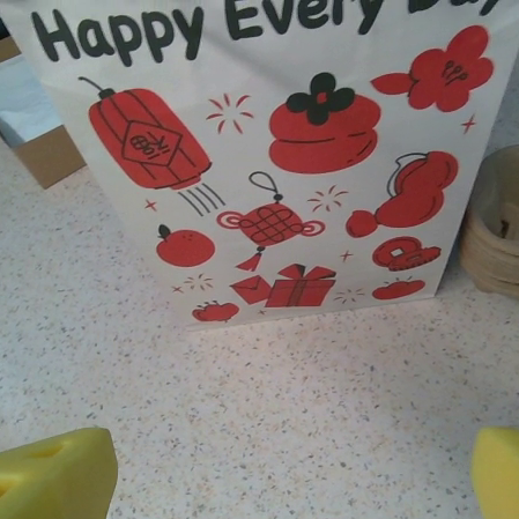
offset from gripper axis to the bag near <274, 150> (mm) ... 8 to the left and 31 up
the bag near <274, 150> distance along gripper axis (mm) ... 164
